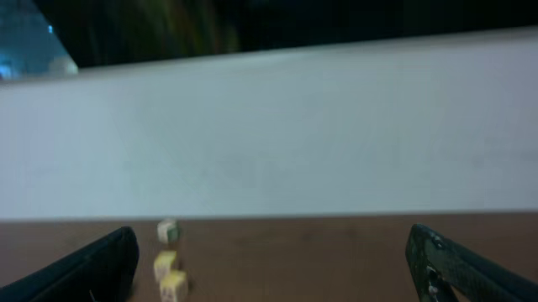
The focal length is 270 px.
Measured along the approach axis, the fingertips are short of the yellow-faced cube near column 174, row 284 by 21 cm.
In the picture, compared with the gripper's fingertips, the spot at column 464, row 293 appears lower.
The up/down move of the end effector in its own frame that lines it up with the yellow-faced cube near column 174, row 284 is 28 cm down.
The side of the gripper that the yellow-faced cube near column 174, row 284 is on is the left.
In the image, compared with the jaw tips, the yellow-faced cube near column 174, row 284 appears lower.
